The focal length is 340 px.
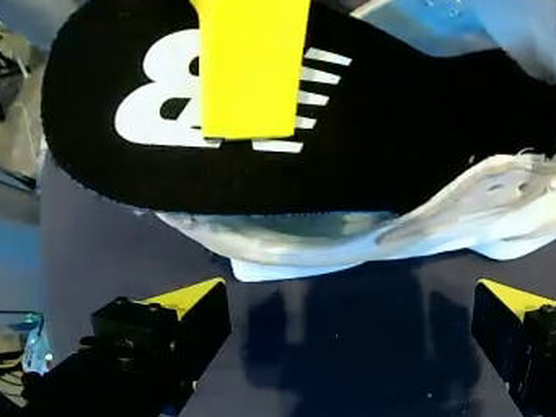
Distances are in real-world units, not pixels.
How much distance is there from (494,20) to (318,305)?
0.552 feet

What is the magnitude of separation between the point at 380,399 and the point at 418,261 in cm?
8.8

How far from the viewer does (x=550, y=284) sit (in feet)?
0.517

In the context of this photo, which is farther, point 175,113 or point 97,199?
point 97,199

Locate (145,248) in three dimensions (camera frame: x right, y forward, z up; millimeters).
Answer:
(-93, 228, -30)

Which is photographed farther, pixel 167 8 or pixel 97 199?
pixel 97 199

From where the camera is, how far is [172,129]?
0.071m

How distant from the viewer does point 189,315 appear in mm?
90

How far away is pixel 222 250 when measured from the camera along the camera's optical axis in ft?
0.399

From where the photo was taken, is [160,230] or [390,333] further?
[160,230]

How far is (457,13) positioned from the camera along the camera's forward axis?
0.093 metres

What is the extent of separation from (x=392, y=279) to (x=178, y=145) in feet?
0.499

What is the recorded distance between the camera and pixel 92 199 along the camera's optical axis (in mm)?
249

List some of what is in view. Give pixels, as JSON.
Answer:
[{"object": "insole", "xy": [428, 136]}]

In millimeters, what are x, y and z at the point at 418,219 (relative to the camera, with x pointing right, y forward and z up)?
(41, 95, -4)

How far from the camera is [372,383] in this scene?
178mm

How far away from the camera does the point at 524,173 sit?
0.079 m
